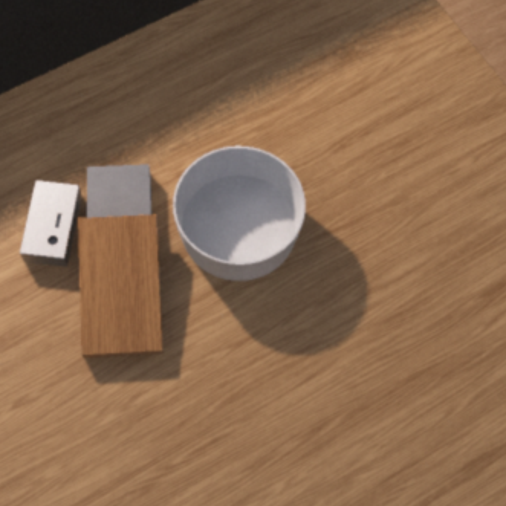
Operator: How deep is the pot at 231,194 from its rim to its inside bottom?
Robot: About 2 inches.
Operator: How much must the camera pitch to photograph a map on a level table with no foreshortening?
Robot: About 24 degrees.
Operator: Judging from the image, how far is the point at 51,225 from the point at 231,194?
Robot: About 8 inches.
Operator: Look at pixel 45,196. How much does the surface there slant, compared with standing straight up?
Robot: About 90 degrees.
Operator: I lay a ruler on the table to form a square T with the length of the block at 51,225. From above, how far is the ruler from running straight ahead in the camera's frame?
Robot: About 84 degrees.
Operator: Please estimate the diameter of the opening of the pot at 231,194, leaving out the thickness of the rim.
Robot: About 6 inches.
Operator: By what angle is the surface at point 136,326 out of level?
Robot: About 9 degrees.
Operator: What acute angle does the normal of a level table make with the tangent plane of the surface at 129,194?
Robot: About 90 degrees.
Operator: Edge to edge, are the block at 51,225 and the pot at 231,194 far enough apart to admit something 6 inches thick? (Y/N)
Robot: N.
